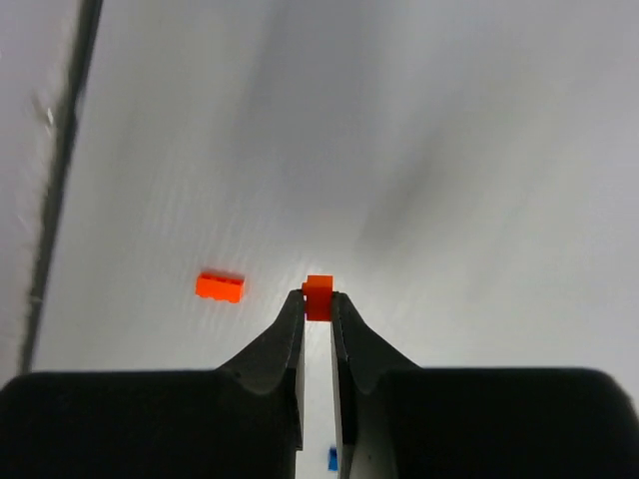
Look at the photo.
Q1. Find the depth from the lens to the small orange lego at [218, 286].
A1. The distance between the lens and the small orange lego at [218, 286] is 209 millimetres.

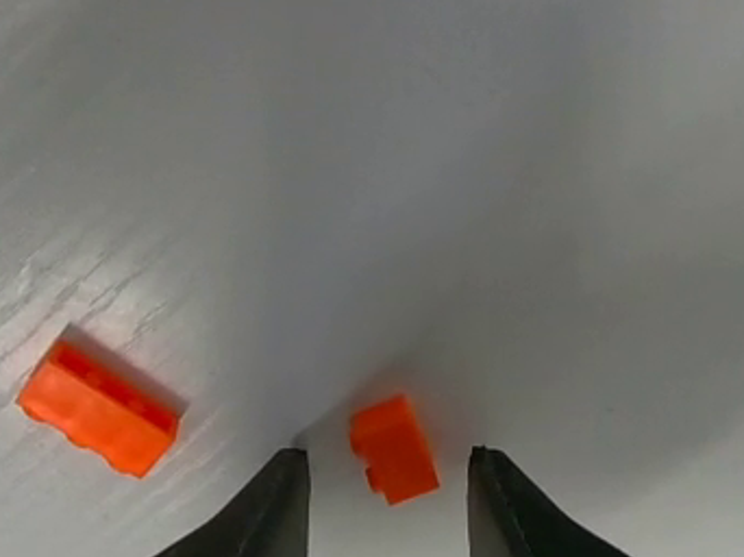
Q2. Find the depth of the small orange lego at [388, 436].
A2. The distance between the lens and the small orange lego at [388, 436] is 146 millimetres.

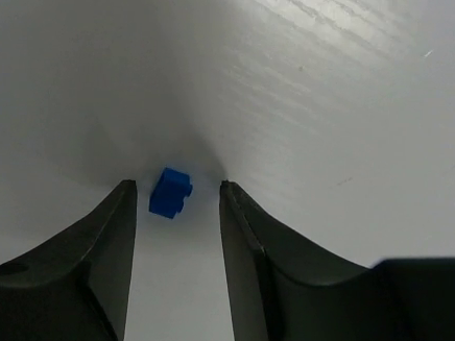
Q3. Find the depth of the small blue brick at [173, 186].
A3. The distance between the lens and the small blue brick at [173, 186] is 148 millimetres.

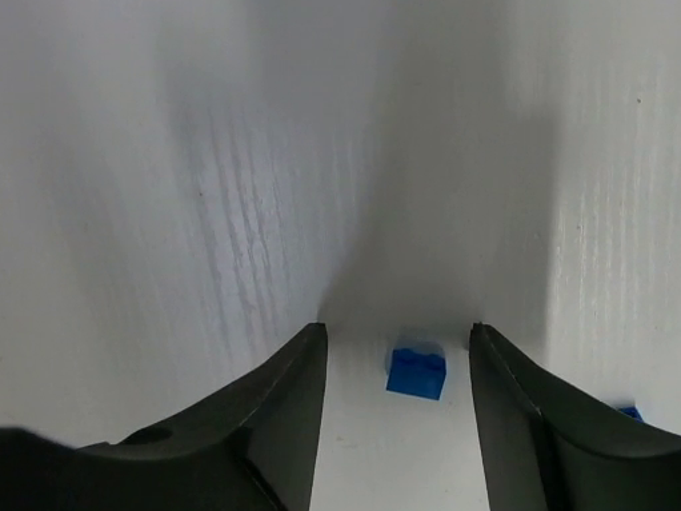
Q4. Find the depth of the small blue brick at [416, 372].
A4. The distance between the lens and the small blue brick at [416, 372] is 149 millimetres.

